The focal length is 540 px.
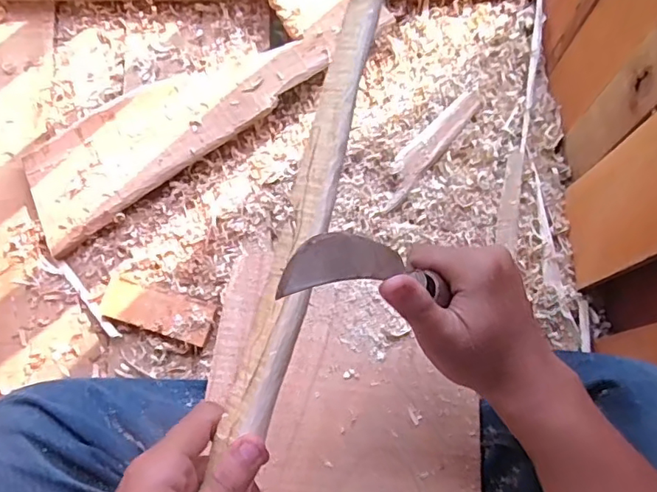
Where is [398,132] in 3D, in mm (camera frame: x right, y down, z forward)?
(83, -132, 648)

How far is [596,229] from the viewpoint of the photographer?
529 millimetres

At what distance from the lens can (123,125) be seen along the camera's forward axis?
0.629 metres

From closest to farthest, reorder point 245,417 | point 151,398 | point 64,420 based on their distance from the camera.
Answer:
point 245,417 < point 64,420 < point 151,398

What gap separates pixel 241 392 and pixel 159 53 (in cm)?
54.3

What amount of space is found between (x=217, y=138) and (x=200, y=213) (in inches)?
3.42

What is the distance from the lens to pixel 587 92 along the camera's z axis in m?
0.566

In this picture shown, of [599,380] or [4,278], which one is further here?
[4,278]

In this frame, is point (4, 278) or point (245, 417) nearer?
point (245, 417)

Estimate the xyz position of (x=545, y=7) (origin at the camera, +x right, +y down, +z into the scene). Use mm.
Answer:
(258, -282, 661)

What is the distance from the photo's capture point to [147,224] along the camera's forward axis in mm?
620

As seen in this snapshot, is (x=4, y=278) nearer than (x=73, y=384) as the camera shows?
No

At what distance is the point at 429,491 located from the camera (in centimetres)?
36.4

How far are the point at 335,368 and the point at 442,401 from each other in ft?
0.273

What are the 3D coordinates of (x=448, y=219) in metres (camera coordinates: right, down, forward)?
(0.134, -0.028, 0.605)

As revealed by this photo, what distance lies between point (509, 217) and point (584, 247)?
3.23 inches

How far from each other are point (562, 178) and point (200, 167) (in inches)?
16.26

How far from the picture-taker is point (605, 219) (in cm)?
51.6

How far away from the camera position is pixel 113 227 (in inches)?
24.38

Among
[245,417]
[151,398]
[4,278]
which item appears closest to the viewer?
[245,417]

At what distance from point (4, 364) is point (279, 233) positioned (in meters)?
0.325

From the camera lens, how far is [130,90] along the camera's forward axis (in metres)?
0.669

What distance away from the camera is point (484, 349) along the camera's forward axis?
29.1cm
